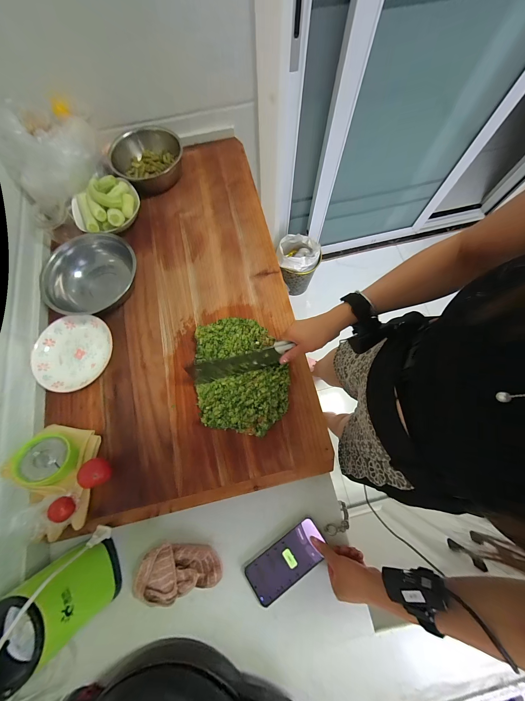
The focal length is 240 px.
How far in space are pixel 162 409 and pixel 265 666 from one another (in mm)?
487

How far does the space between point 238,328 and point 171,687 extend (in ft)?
1.94

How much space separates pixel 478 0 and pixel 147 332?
124.9cm

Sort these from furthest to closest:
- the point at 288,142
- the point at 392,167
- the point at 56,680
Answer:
the point at 392,167 → the point at 288,142 → the point at 56,680

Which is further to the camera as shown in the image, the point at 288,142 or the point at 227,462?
the point at 288,142

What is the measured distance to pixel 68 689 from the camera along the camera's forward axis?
16.33 inches

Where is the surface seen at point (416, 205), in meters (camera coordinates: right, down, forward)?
(0.891, -0.834, 1.373)

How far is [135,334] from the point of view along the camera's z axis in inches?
22.34

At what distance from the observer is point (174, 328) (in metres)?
0.58

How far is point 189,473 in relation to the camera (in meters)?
0.48

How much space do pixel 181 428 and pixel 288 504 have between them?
0.28 m

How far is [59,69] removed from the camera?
84.5 centimetres

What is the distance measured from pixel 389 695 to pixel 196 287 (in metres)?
0.86

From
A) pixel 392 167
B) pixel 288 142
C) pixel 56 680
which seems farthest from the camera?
pixel 392 167

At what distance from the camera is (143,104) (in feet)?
3.12

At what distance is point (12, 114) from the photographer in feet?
1.74

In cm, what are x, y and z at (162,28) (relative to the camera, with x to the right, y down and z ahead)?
(-28.7, -92.2, 68.2)

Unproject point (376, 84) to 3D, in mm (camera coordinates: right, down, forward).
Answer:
(403, -936, 837)

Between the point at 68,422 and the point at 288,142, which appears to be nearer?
the point at 68,422

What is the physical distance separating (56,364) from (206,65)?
38.36 inches

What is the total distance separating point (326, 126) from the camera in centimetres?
111.4

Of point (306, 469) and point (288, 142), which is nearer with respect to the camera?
point (306, 469)

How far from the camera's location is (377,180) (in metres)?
1.18
